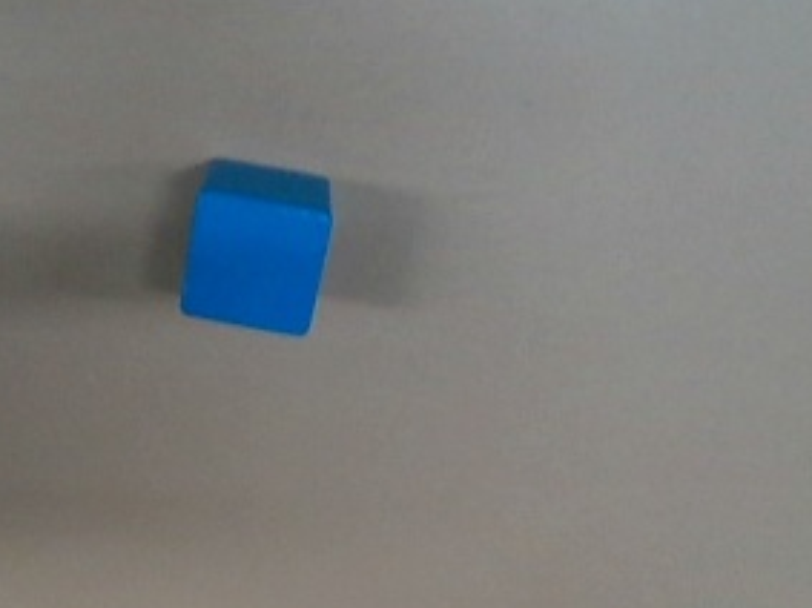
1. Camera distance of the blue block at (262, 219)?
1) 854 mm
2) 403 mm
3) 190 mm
2)
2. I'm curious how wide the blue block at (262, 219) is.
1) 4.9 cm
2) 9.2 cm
1)
